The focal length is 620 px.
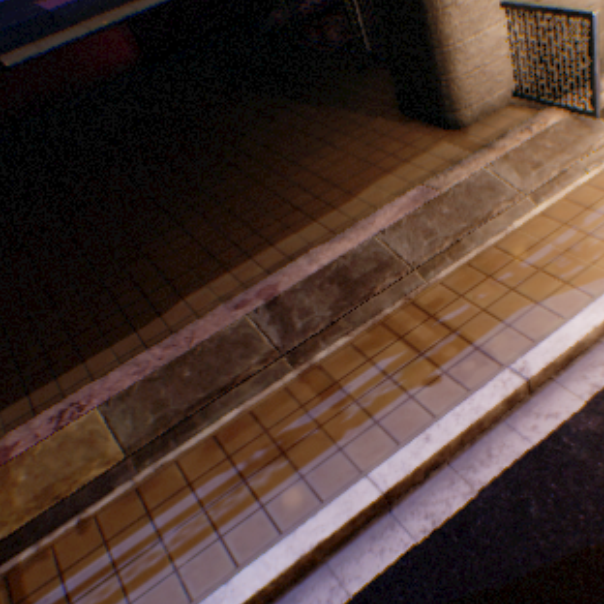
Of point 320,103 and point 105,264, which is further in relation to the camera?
point 320,103

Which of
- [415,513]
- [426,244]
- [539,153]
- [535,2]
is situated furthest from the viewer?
[535,2]

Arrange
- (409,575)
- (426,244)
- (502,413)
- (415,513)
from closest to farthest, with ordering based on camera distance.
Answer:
(409,575)
(415,513)
(502,413)
(426,244)

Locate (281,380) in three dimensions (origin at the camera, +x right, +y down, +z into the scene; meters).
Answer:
(-0.16, 0.75, 5.85)

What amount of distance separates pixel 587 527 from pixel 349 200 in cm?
489

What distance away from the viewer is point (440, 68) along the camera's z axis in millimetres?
7696

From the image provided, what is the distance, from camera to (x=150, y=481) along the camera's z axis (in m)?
5.47

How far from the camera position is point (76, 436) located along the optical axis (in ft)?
19.6

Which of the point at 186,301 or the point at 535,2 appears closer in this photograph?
the point at 186,301

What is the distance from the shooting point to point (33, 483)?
5.76 m

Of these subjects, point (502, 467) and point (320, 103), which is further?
point (320, 103)

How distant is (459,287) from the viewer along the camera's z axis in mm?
5968

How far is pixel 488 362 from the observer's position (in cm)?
507

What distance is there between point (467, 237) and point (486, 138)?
1.94 meters

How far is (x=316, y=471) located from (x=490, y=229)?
3284mm

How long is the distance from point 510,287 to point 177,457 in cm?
339

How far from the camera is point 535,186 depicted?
22.1ft

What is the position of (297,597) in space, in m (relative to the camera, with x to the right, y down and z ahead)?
(-0.03, 2.10, 4.31)

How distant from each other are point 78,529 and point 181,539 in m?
1.00

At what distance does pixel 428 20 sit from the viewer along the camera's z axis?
740 cm

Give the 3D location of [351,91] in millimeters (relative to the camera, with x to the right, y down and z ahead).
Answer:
(872, -3349, 10373)

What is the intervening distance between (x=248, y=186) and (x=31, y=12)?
21706mm

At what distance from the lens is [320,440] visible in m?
5.11
